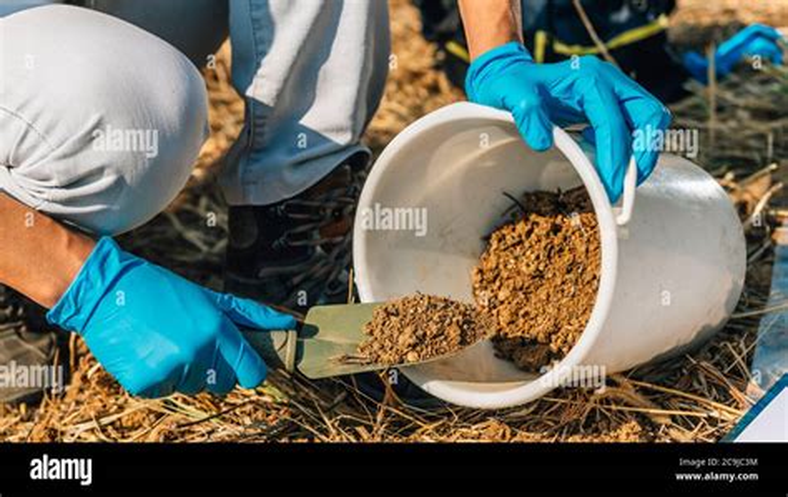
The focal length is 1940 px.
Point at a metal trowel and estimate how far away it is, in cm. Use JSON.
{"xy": [323, 343], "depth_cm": 166.5}
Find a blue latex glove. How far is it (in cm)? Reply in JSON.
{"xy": [163, 324], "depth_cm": 158.0}
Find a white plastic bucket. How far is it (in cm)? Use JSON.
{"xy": [469, 200], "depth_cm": 179.6}
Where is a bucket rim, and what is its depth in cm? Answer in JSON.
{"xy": [605, 265], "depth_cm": 158.3}
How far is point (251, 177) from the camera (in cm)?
185.2
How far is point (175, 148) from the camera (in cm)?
166.4
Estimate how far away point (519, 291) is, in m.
1.736
